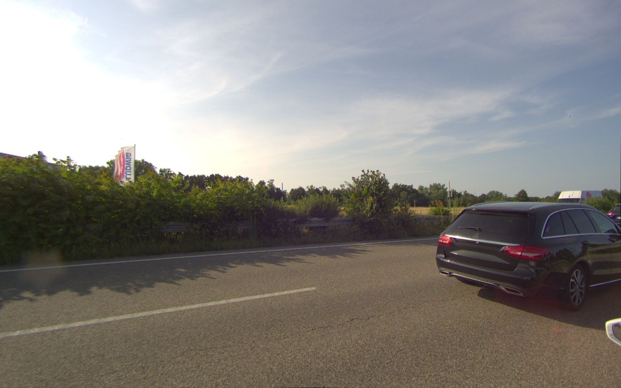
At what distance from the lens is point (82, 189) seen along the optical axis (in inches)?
325

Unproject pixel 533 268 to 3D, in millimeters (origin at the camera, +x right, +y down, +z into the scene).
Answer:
(2739, 857, 3951)

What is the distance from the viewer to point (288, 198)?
10.9 m

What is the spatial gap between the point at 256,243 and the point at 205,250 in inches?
62.1

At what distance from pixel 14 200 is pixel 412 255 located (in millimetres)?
8387

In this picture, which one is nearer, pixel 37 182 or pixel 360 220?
pixel 37 182

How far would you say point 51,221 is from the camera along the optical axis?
285 inches

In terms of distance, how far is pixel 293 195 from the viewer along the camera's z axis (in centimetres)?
1117

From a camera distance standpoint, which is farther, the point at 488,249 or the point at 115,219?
the point at 115,219

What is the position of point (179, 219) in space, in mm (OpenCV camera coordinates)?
(-3777, 635, 8993)

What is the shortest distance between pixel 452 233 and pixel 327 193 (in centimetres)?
859

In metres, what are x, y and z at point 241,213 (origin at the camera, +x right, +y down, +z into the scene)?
(-2.24, 0.52, 10.02)

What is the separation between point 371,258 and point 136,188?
636cm

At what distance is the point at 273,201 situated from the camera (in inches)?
416

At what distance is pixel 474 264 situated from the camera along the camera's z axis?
343 centimetres

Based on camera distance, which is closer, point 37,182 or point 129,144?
point 37,182

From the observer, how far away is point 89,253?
24.0 feet

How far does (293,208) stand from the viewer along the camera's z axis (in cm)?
1098

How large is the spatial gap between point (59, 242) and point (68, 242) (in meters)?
0.35

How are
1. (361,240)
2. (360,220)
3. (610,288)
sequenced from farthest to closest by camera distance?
(360,220) → (361,240) → (610,288)

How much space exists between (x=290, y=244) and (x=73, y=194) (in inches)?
220

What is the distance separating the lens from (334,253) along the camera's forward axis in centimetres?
817

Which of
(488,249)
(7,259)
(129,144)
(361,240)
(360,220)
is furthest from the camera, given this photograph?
(129,144)
